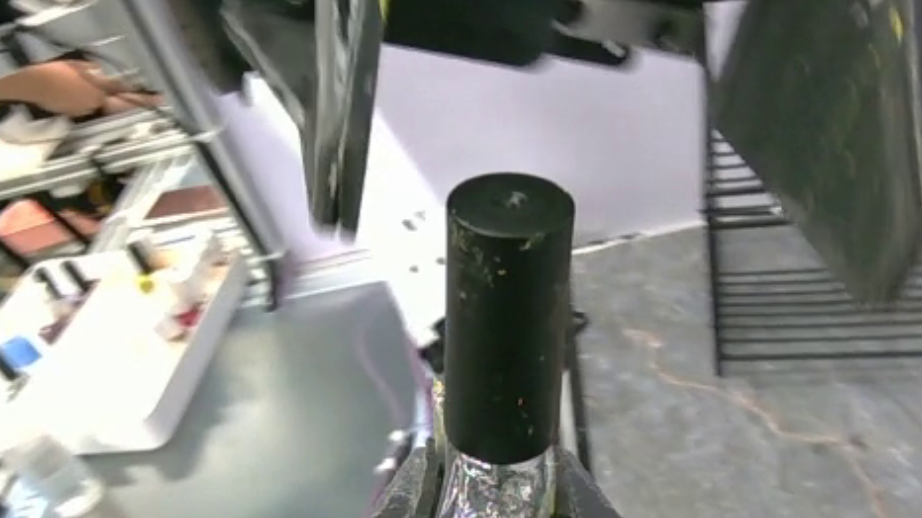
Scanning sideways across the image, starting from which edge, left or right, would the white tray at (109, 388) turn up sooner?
left
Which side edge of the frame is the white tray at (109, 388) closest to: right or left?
left
